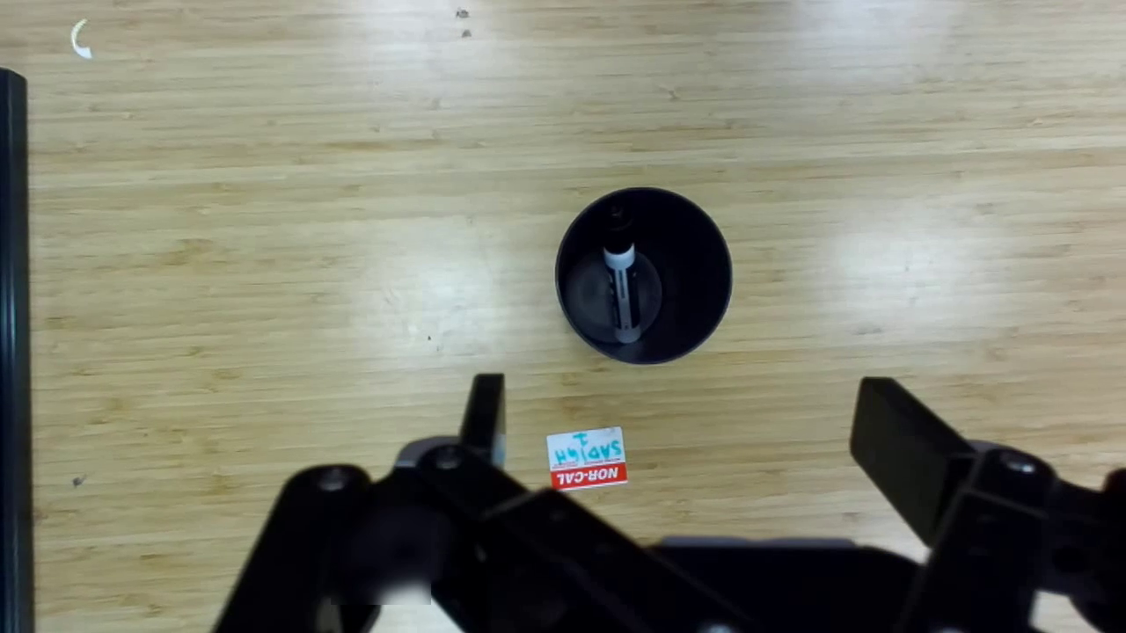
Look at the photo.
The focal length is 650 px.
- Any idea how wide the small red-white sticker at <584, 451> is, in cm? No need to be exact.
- 5 centimeters
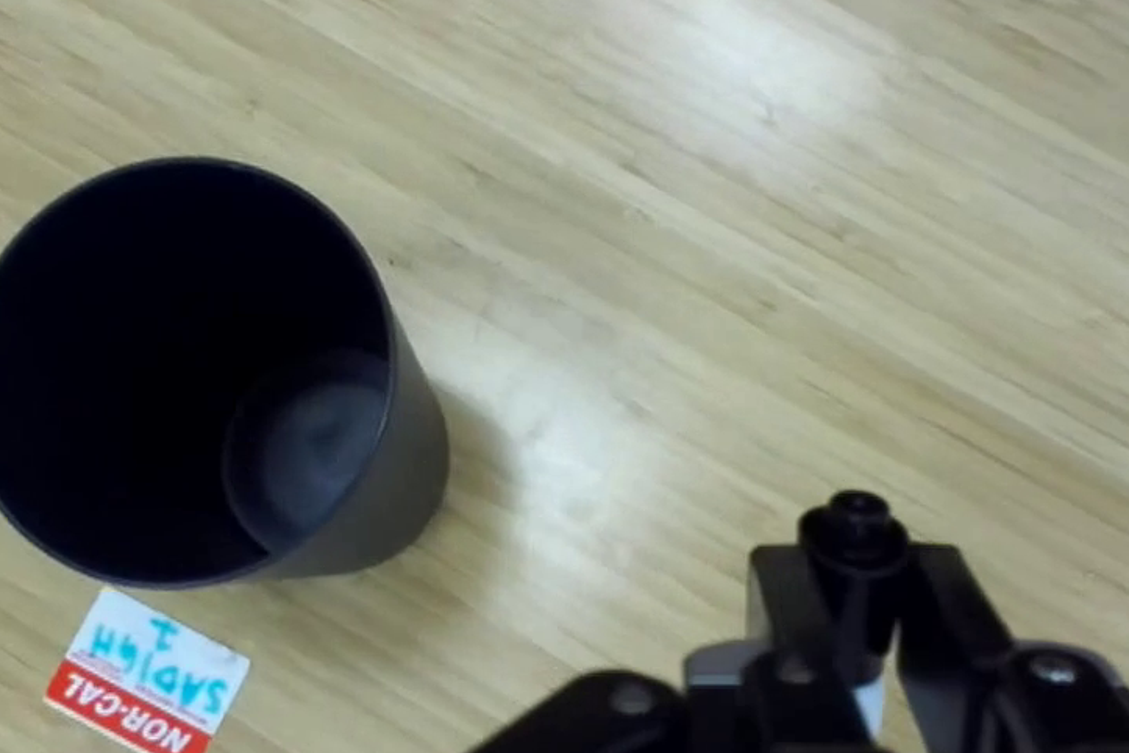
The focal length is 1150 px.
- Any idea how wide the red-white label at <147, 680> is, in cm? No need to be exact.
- 5 centimeters
